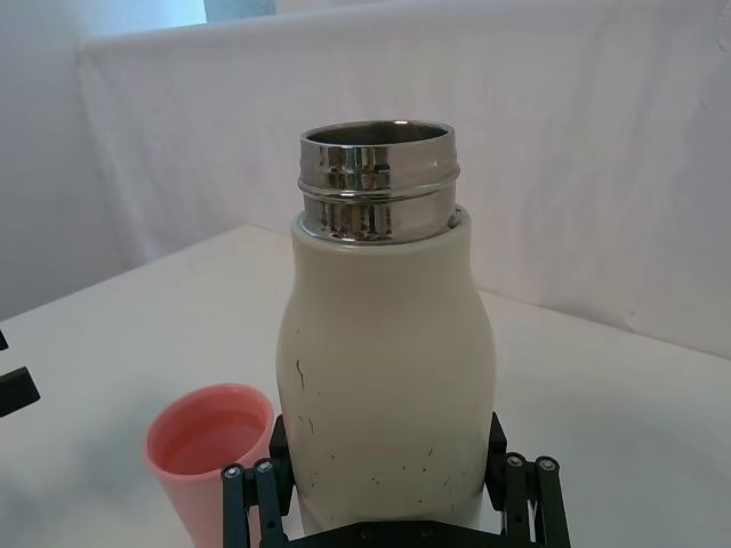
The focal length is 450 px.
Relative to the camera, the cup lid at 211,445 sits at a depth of 27.0 cm.
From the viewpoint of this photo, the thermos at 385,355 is 11.2 cm away.
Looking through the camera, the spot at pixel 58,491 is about 30.6 cm away.
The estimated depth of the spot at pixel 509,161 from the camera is 43.0 cm.
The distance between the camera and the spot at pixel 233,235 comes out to 72.1 cm.
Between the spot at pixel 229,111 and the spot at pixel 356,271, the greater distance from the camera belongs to the spot at pixel 229,111.
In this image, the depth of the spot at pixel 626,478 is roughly 29.1 cm.
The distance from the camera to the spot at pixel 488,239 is 48.3 cm.
